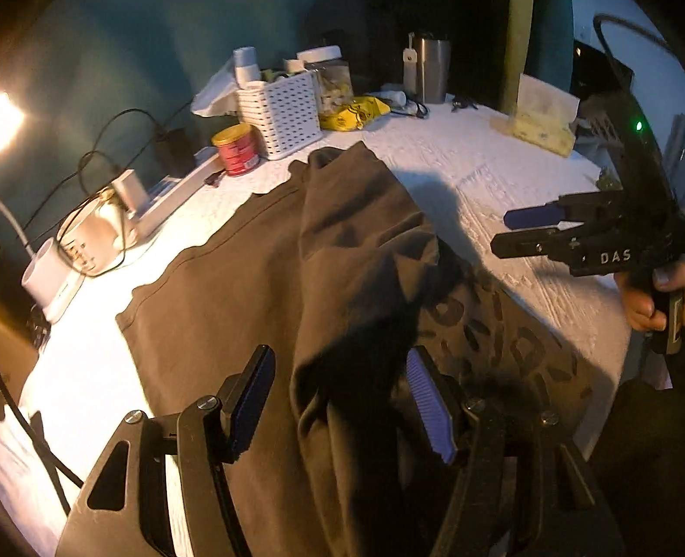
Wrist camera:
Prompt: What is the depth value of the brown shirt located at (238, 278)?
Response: 7.8 inches

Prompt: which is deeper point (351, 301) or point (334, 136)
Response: point (334, 136)

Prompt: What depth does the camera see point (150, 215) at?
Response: 10.9 inches

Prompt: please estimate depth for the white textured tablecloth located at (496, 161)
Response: 12.1 inches

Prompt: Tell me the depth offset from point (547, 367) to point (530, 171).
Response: 5.8 inches

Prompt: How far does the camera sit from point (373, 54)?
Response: 18.5 inches

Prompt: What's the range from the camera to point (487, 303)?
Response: 6.8 inches

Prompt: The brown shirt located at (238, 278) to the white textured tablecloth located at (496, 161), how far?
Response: 14.1 inches

